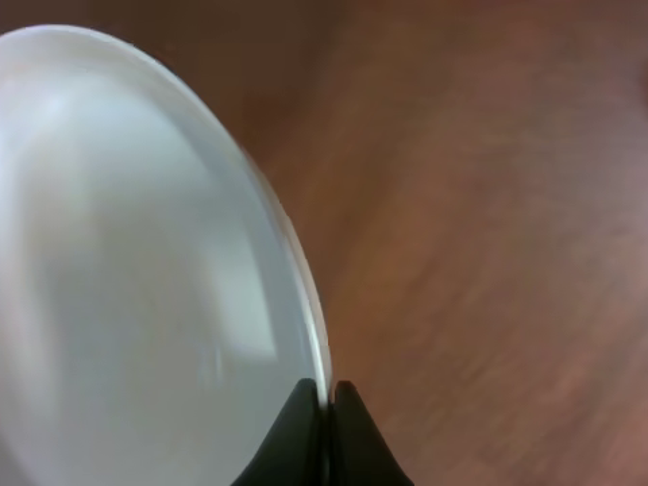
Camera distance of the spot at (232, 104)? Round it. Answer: Close to 0.26 m.
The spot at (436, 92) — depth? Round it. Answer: Roughly 0.22 m from the viewpoint.
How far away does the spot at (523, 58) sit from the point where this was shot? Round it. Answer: Roughly 0.21 m from the viewpoint.
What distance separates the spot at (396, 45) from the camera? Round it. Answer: The camera is 0.23 m from the spot at (396, 45).
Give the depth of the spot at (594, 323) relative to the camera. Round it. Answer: The camera is 0.21 m from the spot at (594, 323).
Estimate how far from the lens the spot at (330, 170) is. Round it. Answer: That's 0.24 m.
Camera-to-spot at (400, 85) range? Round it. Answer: Estimated at 0.23 m.
